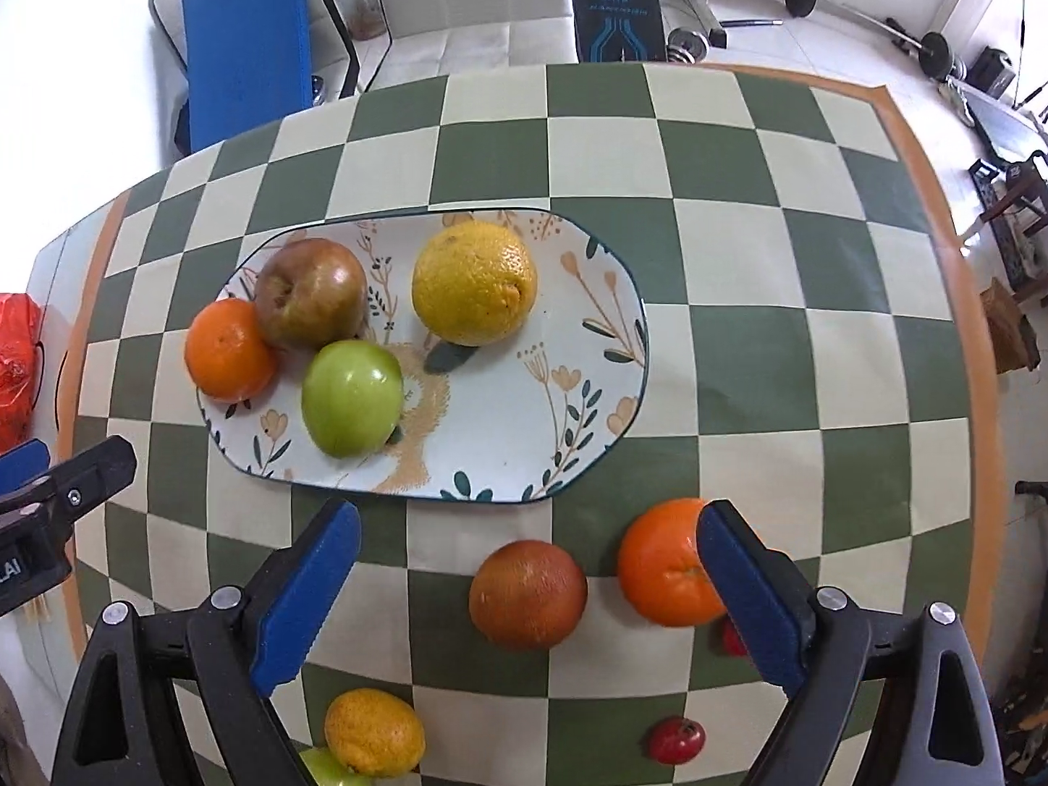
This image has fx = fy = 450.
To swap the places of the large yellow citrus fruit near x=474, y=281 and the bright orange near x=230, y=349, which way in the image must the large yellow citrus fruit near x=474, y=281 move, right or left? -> left
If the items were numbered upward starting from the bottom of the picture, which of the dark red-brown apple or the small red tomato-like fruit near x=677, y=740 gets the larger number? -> the dark red-brown apple
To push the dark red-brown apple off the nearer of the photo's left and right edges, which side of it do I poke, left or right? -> right
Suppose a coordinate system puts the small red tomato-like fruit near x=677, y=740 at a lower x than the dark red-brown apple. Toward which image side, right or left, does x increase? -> left
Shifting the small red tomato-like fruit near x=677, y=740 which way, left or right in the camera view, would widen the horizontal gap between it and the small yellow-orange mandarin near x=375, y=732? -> right
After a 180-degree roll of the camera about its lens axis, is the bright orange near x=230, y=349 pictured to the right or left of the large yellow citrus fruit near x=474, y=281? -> right
